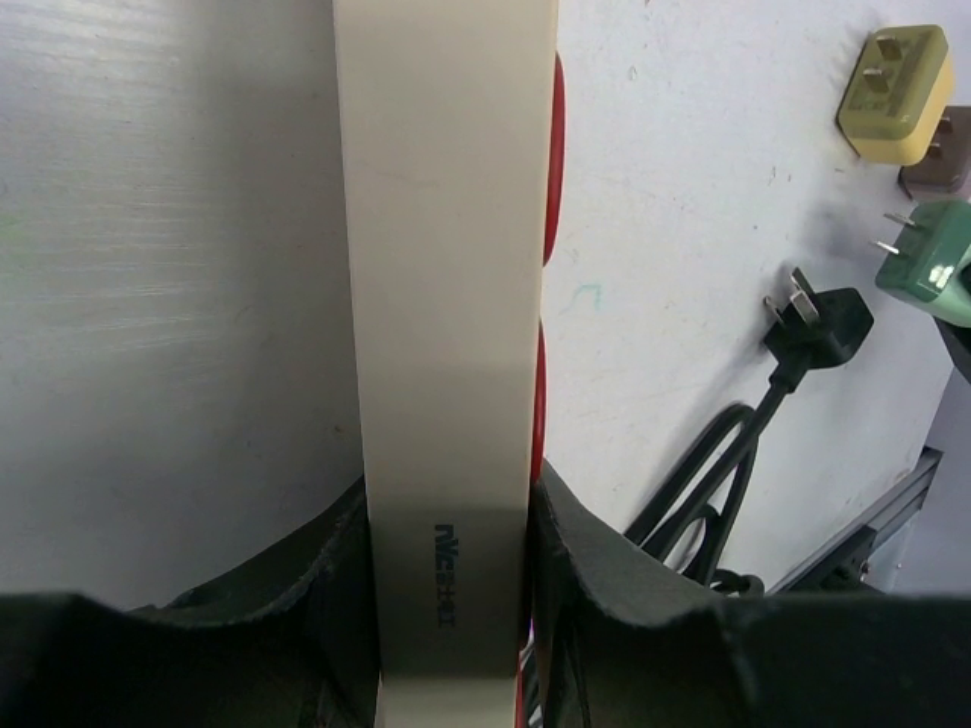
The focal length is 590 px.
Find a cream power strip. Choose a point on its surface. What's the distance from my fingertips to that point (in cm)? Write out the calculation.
Where the fingertips would meet: at (462, 466), depth ≈ 14.8 cm
Cream power strip: at (446, 79), depth ≈ 7.2 cm
Forward = object depth - fingertip depth = 7.2 - 14.8 = -7.6 cm
Right of the fingertips ≈ 0.2 cm
Down from the fingertips ≈ -6.0 cm
Straight-line distance = sqrt(forward^2 + right^2 + down^2) = sqrt((-7.6)^2 + 0.2^2 + (-6.0)^2) = 9.7 cm
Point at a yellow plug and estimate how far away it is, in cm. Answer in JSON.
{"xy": [901, 84], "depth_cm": 23.0}
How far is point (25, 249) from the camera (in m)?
0.090
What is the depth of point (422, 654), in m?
0.111
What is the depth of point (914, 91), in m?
0.228
